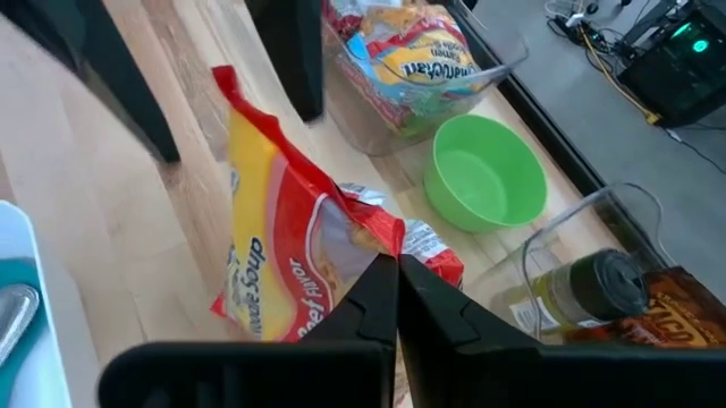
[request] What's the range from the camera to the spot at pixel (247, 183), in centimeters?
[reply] Depth: 12.3cm.
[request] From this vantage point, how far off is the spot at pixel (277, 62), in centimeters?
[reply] I'd estimate 15.0cm.
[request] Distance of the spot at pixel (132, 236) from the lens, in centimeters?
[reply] That's 26.1cm.
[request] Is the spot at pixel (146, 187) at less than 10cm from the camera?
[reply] no
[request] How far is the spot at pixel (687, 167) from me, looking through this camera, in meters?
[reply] Looks like 2.222m.
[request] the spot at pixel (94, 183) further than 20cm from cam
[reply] yes
